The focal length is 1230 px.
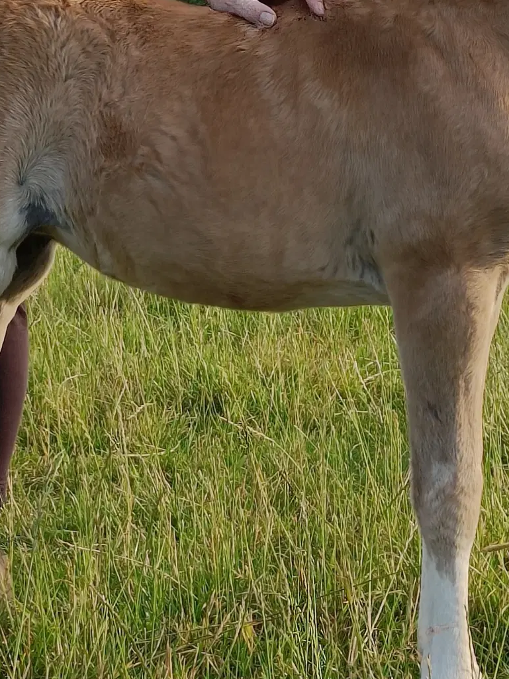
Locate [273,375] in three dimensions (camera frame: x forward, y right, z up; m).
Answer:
(4.22, 0.07, -0.12)

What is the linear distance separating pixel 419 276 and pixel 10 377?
4.33 feet

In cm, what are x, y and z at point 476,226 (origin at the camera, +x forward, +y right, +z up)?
(240, 44, 22)

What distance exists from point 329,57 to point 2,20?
67 centimetres

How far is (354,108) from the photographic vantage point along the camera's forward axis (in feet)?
7.92

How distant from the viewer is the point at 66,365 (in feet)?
14.7

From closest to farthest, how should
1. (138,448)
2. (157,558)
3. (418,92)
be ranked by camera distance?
(418,92)
(157,558)
(138,448)

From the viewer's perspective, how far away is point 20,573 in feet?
10.3

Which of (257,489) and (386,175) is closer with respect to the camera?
(386,175)

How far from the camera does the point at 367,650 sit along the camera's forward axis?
2678mm

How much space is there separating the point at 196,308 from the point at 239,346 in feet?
1.44

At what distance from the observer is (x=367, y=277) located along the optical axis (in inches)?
99.7

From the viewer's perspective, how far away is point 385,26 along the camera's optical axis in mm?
2440

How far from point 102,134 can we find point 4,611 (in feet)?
3.87

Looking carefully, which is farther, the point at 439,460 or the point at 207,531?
the point at 207,531

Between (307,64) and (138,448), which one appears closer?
(307,64)

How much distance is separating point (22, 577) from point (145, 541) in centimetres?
31

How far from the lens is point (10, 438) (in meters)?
3.37

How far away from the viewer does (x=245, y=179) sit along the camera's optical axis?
2424mm

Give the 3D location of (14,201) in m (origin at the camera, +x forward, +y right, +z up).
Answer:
(2.51, -0.49, 0.28)

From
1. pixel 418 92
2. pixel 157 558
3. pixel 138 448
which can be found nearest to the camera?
pixel 418 92

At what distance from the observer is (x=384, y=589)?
290 centimetres

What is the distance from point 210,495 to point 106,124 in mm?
1309
